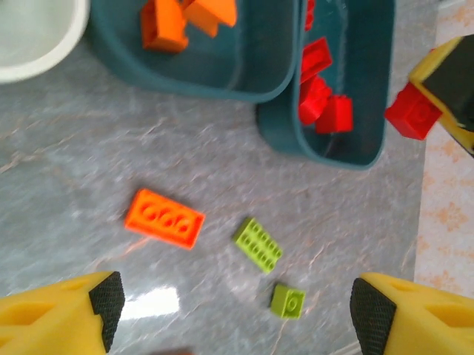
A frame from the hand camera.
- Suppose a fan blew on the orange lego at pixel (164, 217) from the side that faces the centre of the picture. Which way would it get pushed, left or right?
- Left.
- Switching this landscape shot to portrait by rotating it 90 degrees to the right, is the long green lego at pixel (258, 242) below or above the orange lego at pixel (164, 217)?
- Below.
